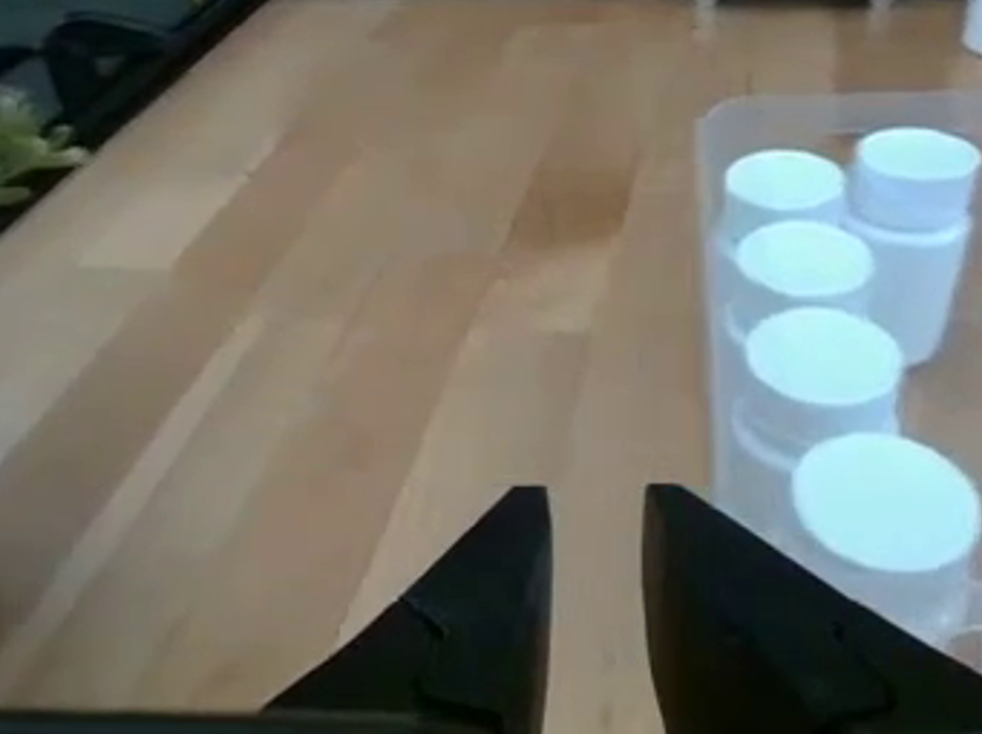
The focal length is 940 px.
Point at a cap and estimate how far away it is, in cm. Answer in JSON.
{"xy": [917, 162], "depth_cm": 28.3}
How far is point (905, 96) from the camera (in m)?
0.480
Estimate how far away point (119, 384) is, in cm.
34.9
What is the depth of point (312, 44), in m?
0.599
